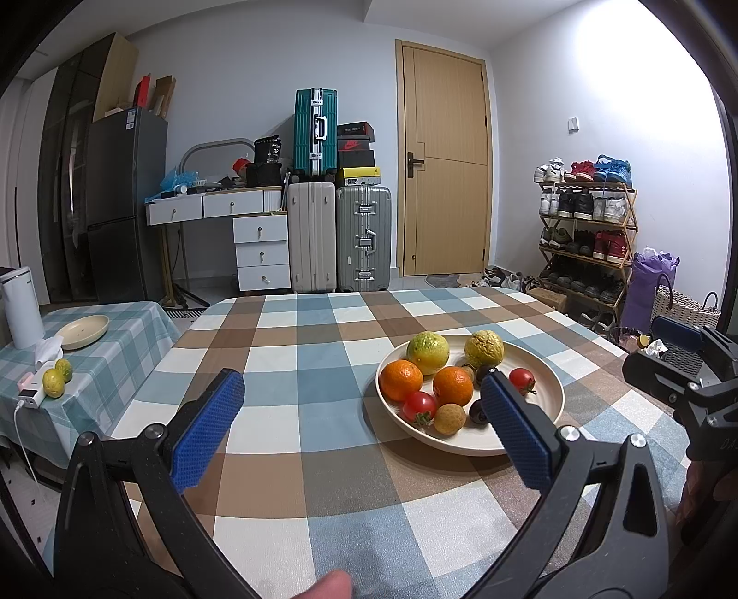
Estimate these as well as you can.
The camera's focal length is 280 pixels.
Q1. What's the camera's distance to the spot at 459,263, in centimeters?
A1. About 309.7 centimeters from the camera.

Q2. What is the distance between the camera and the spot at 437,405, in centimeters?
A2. Depth: 26.6 centimeters.

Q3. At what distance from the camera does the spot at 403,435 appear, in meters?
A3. Looks like 0.259 meters.

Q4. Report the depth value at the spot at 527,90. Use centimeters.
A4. About 211.5 centimeters from the camera.

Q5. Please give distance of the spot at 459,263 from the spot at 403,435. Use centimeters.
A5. Somewhere around 306.6 centimeters.

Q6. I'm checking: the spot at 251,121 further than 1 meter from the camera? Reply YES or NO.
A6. YES.

